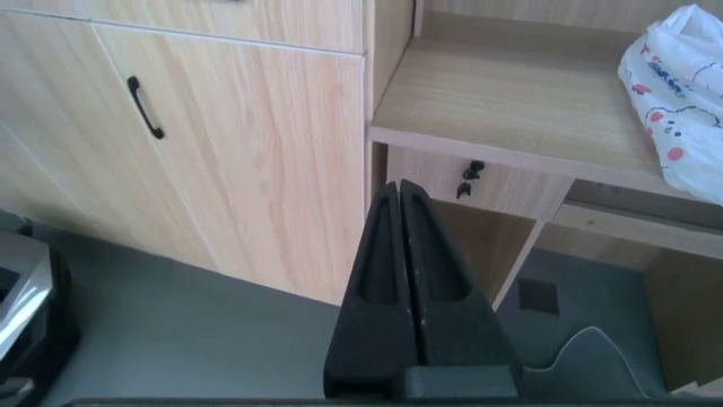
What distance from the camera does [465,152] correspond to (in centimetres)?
52.3

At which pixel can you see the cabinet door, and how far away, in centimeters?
[249, 147], 62.5 centimeters

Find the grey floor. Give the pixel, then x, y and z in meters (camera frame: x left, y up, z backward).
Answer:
(168, 328), at (0.495, -0.288, -0.968)

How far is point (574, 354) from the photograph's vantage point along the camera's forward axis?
963mm

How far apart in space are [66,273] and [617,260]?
57.95 inches

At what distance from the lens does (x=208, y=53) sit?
1.676 feet

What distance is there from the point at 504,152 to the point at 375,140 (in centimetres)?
17.8

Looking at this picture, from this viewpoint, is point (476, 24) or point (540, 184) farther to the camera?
point (476, 24)

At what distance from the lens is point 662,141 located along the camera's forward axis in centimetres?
47.5

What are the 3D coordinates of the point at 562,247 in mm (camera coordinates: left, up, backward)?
(-596, -94, -1132)

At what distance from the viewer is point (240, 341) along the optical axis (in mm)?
952

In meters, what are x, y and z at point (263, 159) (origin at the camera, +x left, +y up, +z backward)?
(0.167, 0.093, -0.637)

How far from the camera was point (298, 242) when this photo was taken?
80.0cm

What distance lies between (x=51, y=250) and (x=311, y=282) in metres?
0.603

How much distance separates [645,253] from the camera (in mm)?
1062

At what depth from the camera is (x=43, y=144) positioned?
2.546ft

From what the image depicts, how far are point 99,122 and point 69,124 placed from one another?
0.082 metres

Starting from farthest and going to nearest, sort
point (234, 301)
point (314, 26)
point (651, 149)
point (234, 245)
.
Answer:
point (234, 301), point (234, 245), point (651, 149), point (314, 26)

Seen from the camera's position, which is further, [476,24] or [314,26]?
[476,24]
